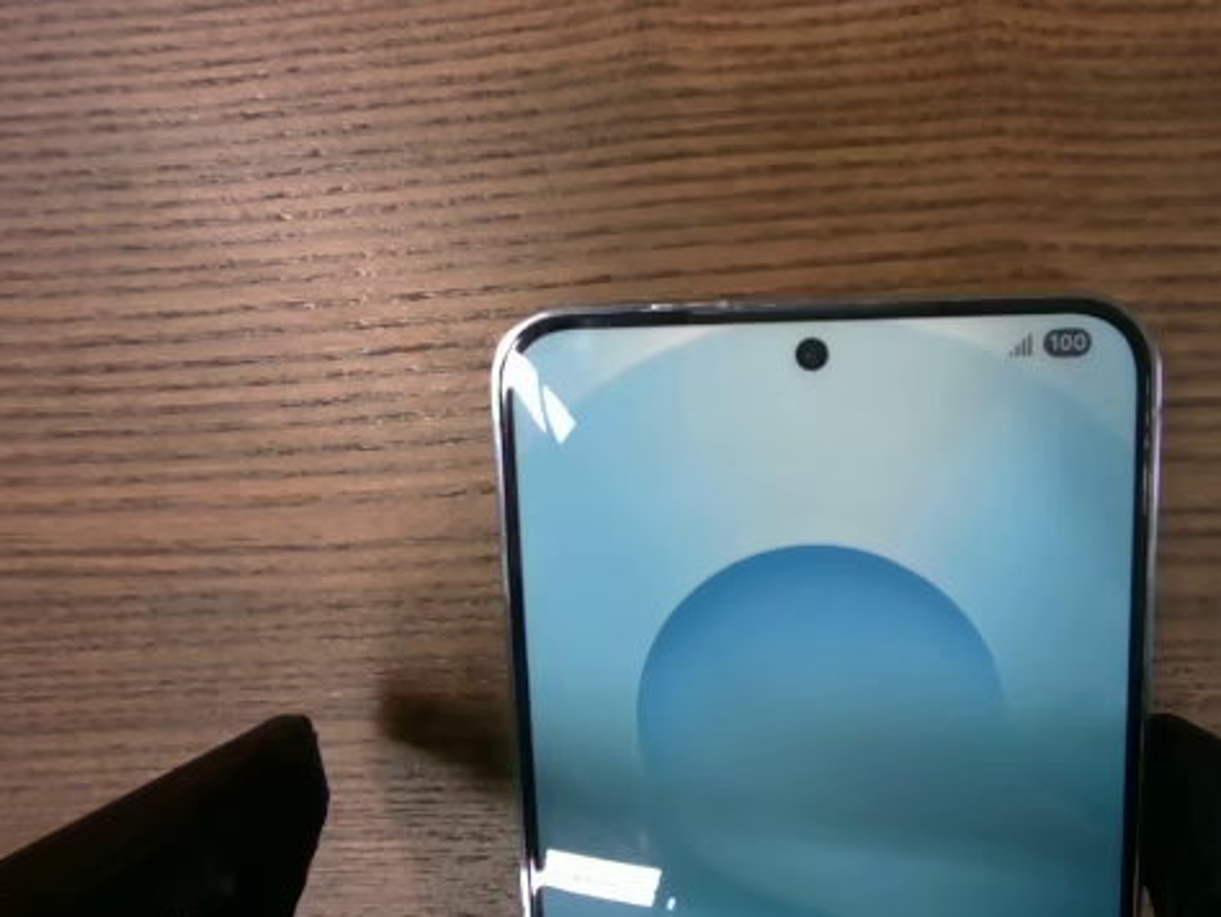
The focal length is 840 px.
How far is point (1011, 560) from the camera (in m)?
0.092
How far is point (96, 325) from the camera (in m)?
0.105
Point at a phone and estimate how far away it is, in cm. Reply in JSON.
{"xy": [828, 488], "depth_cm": 9.3}
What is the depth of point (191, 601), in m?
0.107
